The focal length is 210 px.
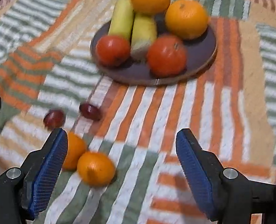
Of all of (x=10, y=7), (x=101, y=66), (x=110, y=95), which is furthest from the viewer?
(x=10, y=7)

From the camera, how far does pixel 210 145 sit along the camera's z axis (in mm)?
198

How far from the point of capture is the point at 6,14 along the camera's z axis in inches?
13.94

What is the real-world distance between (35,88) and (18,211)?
9.76 inches

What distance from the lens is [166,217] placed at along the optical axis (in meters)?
0.160

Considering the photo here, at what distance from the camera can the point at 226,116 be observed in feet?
0.724

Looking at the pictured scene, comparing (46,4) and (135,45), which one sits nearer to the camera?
(135,45)

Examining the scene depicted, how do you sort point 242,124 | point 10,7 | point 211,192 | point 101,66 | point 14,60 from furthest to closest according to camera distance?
point 10,7, point 14,60, point 101,66, point 242,124, point 211,192

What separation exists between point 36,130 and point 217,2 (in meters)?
0.427

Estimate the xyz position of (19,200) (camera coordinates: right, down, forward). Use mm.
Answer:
(-43, 35, 63)

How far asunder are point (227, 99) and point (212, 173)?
0.187 m

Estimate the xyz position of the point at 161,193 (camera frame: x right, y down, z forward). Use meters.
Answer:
(0.021, 0.073, 0.173)

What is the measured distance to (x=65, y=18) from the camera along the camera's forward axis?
383 millimetres

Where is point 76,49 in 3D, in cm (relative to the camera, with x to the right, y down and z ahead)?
(-10.1, -10.0, 31.5)

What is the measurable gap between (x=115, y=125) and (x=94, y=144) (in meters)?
0.032

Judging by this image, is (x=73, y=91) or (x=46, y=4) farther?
(x=46, y=4)

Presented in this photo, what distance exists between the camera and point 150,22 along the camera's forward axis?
292 millimetres

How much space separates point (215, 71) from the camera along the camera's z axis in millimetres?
262

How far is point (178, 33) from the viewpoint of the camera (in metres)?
0.285

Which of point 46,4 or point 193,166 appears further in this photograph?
point 46,4

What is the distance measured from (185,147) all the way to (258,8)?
1.477 feet

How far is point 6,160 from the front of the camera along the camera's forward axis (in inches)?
7.57

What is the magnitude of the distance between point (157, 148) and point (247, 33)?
0.826 ft
